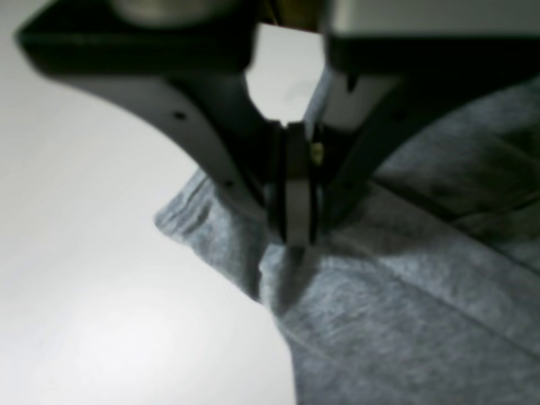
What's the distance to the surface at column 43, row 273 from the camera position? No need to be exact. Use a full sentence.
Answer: Relative to the camera, the surface at column 43, row 273 sits at a depth of 0.20 meters.
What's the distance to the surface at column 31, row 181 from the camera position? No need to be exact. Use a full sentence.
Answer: Relative to the camera, the surface at column 31, row 181 sits at a depth of 0.24 meters.
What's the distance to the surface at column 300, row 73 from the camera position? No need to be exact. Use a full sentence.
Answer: Relative to the camera, the surface at column 300, row 73 sits at a depth of 0.23 meters.
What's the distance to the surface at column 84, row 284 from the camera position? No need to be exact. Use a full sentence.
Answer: Relative to the camera, the surface at column 84, row 284 sits at a depth of 0.19 meters.
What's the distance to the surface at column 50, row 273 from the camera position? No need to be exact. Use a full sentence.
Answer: Relative to the camera, the surface at column 50, row 273 sits at a depth of 0.20 meters.
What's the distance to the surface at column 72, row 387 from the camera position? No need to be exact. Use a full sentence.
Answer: Relative to the camera, the surface at column 72, row 387 sits at a depth of 0.16 meters.
